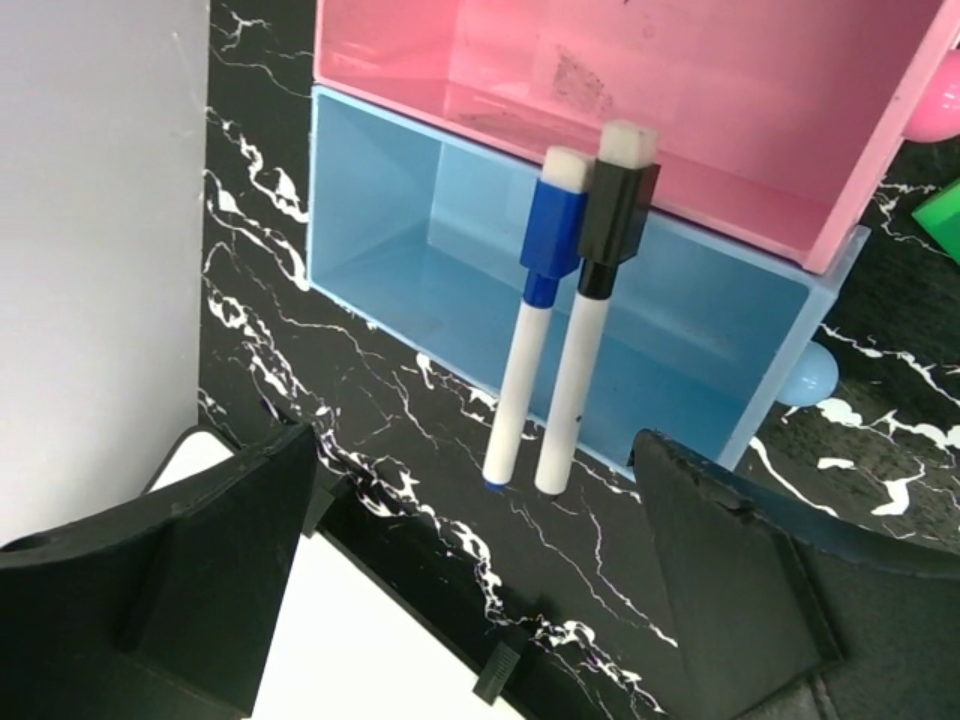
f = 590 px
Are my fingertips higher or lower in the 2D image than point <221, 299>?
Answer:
The fingertips are lower in the 2D image.
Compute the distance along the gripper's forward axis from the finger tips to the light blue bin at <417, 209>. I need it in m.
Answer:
Approx. 0.14 m.
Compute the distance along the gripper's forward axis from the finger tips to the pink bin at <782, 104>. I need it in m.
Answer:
Approx. 0.10 m.
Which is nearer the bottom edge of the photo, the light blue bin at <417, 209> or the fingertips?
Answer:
The fingertips are closer to the bottom edge than the light blue bin at <417, 209>.
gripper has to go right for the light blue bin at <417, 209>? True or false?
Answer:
false
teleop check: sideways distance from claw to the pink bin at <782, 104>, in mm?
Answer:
Should be 93 mm right.
